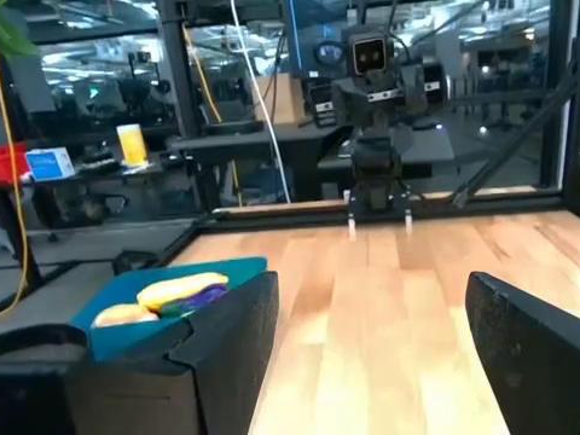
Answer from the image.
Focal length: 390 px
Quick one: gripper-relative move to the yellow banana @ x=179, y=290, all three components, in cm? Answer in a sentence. That's 19.1 centimetres to the left, 16.7 centimetres down and 28.9 centimetres forward.
